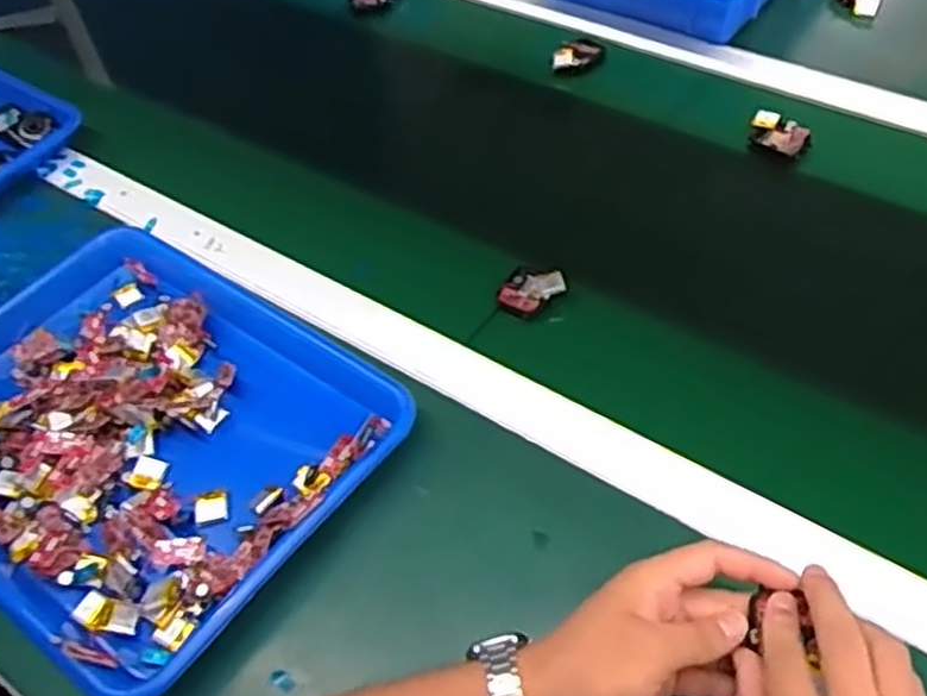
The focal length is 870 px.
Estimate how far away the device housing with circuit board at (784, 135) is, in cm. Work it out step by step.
Endpoints: (750, 122), (809, 148)
Physical size: about 5.5 cm
Size in pixels = sqrt((809 - 750)^2 + (148 - 122)^2) = 64 px
Depth = focal length * physical size / size in pixels = 870 * 5.5 / 64 = 74.8 cm
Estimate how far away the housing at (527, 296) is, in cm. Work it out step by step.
Endpoints: (497, 290), (567, 290)
Physical size: about 5.3 cm
Size in pixels = 567 - 497 = 70 px
Depth = focal length * physical size / size in pixels = 870 * 5.3 / 70 = 65.9 cm
